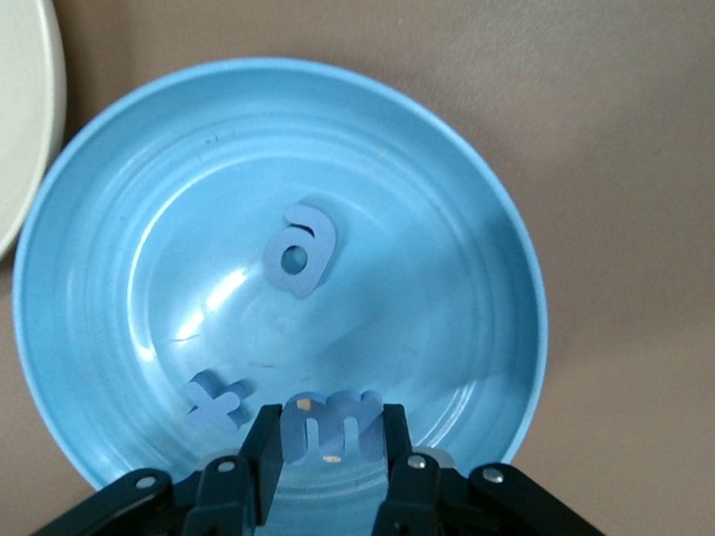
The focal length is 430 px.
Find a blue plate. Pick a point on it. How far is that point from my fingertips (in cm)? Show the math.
Where the fingertips would meet: at (331, 427), depth: about 16.4 cm
Blue plate: at (145, 289), depth: about 18.4 cm
Forward = object depth - fingertip depth = 18.4 - 16.4 = 2.0 cm
Right of the fingertips: about -8.1 cm
Down from the fingertips: about -5.1 cm
Straight-line distance = sqrt(forward^2 + right^2 + down^2) = sqrt(2.0^2 + (-8.1)^2 + (-5.1)^2) = 9.8 cm
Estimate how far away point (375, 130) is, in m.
0.16
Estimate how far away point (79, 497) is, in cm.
21.6
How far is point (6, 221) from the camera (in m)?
0.18
